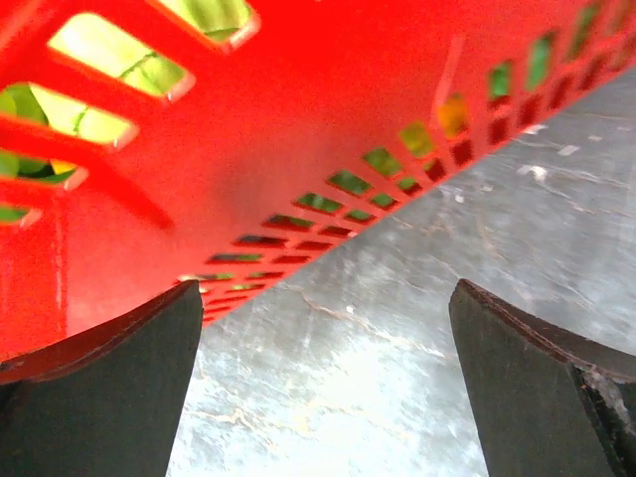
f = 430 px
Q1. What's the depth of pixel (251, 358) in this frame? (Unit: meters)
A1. 0.283

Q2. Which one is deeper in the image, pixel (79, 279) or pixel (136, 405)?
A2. pixel (79, 279)

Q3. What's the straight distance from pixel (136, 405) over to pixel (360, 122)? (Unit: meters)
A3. 0.092

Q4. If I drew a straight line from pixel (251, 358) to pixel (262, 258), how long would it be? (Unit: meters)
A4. 0.106

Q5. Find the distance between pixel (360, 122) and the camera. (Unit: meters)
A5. 0.121

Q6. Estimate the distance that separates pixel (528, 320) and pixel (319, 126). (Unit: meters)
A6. 0.072

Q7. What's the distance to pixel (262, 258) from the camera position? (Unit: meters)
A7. 0.205

